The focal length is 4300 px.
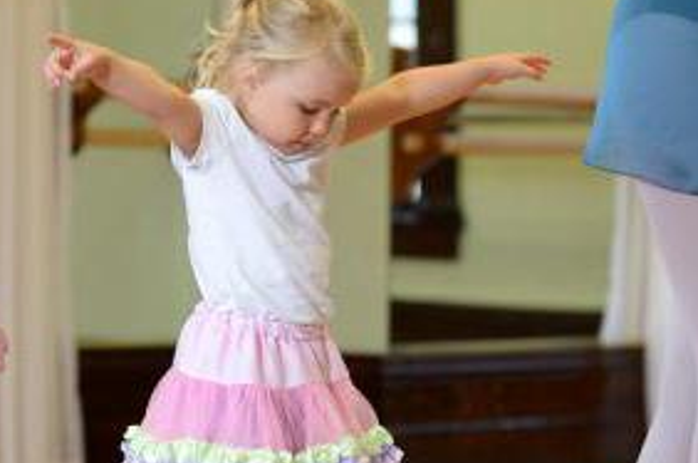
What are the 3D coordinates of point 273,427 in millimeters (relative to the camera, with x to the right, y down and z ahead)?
(-79, 204, 4487)

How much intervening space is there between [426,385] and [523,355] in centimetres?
54

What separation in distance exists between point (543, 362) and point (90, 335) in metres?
1.13

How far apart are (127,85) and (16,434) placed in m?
5.33

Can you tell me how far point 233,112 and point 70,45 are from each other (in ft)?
1.34

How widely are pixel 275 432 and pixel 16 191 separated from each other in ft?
16.8

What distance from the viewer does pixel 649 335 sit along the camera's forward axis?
11.1m

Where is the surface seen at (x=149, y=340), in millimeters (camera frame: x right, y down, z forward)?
(-494, 270, 10666)

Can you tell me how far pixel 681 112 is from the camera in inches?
150

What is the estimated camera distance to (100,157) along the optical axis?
10.8 metres

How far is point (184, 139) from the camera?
457 cm

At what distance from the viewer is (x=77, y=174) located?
10.7m

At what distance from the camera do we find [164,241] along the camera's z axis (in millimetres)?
10777

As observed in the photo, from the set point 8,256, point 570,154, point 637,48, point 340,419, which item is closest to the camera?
point 637,48

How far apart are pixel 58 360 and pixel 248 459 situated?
17.6 feet

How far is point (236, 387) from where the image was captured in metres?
4.52

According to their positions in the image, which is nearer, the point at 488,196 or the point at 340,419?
the point at 340,419

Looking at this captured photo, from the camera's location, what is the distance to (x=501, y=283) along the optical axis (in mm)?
12671

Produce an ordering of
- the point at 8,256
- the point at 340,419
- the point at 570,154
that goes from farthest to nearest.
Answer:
the point at 570,154 > the point at 8,256 > the point at 340,419

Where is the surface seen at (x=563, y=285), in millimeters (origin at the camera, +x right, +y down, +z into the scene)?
(623, 159, 12545)

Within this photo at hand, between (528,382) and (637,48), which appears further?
(528,382)

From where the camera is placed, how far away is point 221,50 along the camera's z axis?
466 cm

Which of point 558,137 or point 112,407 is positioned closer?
point 112,407
